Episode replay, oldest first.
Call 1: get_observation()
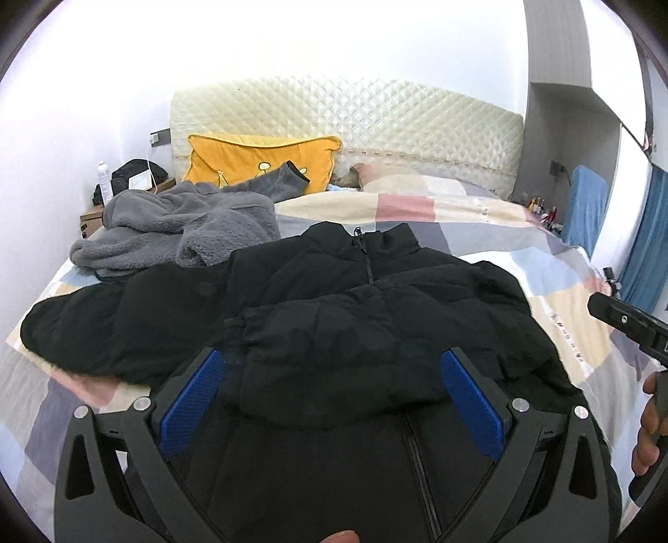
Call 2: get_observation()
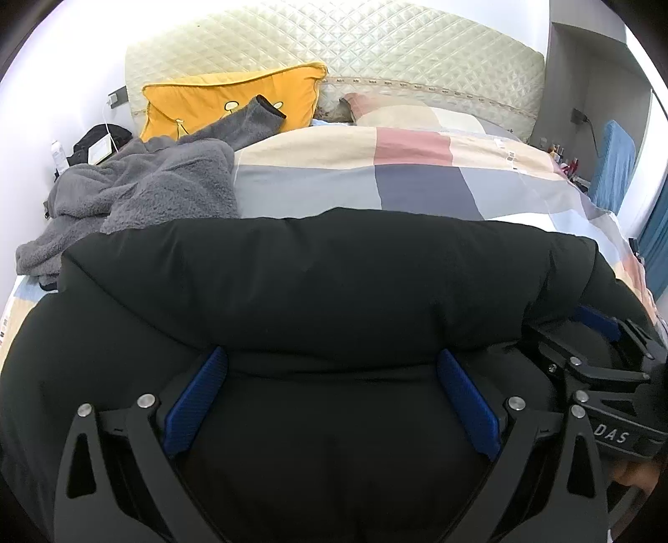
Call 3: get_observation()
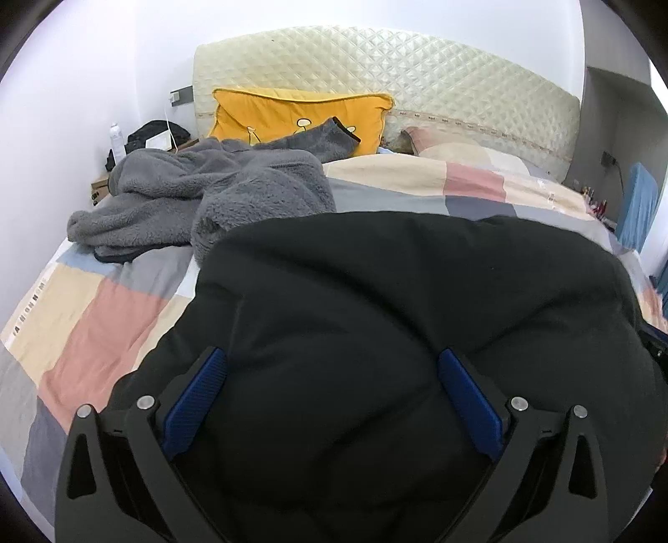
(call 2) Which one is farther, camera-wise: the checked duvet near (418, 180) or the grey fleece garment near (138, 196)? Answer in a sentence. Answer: That would be the checked duvet.
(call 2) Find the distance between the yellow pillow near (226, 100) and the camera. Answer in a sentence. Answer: The depth is 59.7cm.
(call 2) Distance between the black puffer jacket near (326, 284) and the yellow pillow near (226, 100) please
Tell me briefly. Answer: Somewhere around 79.4cm.
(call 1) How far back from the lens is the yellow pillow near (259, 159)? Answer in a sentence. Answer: It's about 87.7cm away.
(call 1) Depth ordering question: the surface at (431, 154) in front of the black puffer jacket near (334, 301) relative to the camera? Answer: No.
